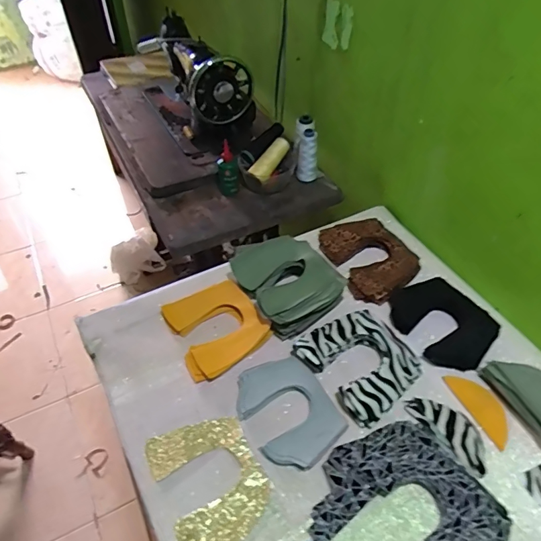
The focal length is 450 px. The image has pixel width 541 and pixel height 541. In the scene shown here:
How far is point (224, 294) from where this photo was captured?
753 mm

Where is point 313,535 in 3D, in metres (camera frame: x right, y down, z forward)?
(0.049, 0.301, 0.513)

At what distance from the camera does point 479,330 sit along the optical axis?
0.682m

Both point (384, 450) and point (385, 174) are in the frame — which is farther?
point (385, 174)

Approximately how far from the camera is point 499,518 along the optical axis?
1.653 ft

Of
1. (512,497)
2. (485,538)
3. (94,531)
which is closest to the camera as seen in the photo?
(485,538)

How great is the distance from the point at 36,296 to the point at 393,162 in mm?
1391

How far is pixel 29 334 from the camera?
157.3 centimetres

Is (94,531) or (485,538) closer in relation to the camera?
(485,538)

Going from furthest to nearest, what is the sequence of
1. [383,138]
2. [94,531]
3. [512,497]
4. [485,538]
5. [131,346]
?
[94,531] → [383,138] → [131,346] → [512,497] → [485,538]

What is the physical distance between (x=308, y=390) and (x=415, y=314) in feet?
0.736

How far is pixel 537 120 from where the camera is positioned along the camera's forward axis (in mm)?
575

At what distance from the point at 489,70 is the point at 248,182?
0.490 metres

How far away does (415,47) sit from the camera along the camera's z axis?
2.416ft

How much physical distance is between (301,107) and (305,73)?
3.27 inches

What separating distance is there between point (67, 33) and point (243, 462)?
2.652m

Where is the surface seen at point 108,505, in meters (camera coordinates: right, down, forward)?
(-0.431, 0.626, 1.199)

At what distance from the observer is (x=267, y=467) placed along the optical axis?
571 millimetres

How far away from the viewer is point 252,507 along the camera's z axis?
54.1 centimetres

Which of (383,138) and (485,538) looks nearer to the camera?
(485,538)

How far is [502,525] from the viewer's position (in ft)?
1.640

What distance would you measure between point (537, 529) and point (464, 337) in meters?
0.255

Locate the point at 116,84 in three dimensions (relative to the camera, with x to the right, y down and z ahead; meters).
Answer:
(-0.436, -0.525, 1.275)
